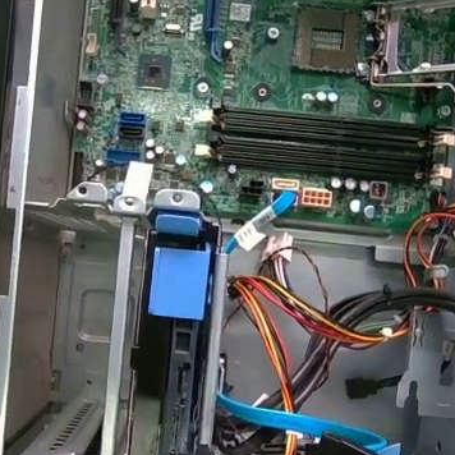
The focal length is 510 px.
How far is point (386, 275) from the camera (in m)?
0.34
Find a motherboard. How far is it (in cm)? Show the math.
Pixel: (228, 77)
Opposite edges: (81, 75), (454, 102)
Apparent size = √((454 − 81)² + (102 − 75)²) = 374 px
Physical size ≈ 24.7 cm
Depth = focal length × physical size ÷ apparent size = 510 × 24.7 ÷ 374 = 33.7 cm
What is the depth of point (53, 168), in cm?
30.8
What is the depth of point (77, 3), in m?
0.32
